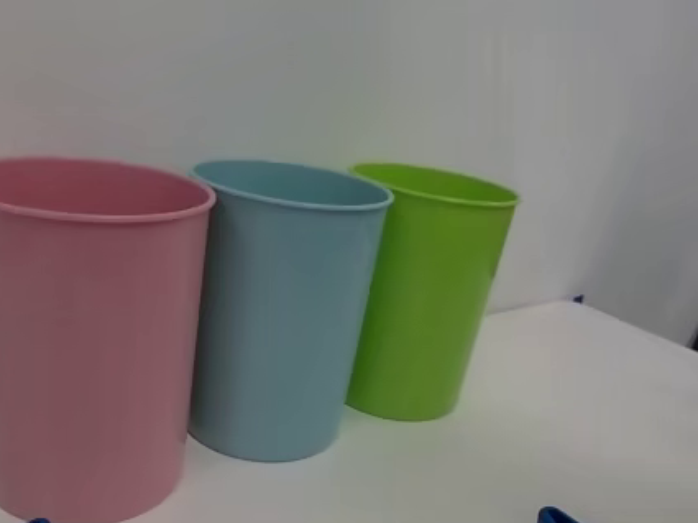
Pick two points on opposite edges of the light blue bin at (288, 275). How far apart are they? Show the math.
Actual span ≈ 26.6 cm
Edges: (289, 459), (293, 165)
Span in pixels = √((293 − 289)² + (459 − 165)²) = 294 px
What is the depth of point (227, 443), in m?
0.549
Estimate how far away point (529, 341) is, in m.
0.891
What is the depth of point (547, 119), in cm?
84.4
